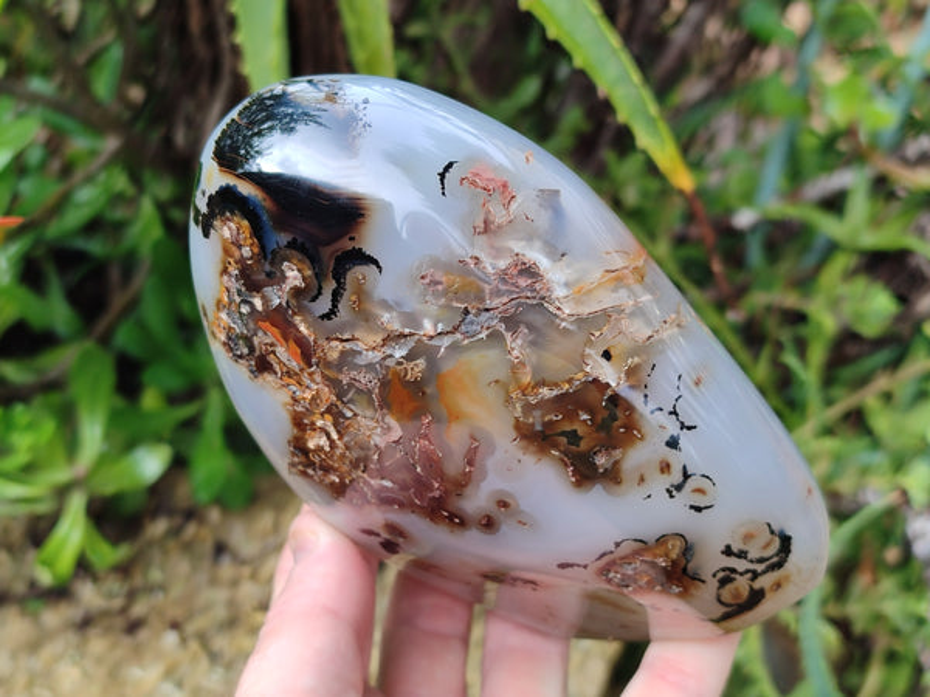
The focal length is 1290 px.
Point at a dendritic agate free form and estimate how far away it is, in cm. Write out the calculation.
Pixel: (489, 369)
Opposite edges: (214, 137), (781, 606)
Span in the image = sqrt((781 - 214)^2 + (606 - 137)^2) = 736 px
Real span ≈ 13.0 cm
Distance = focal length * real span / span in the image = 1290 * 13.0 / 736 = 22.8 cm
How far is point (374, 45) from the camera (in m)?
0.260
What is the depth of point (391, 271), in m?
0.224
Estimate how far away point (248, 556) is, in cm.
31.4
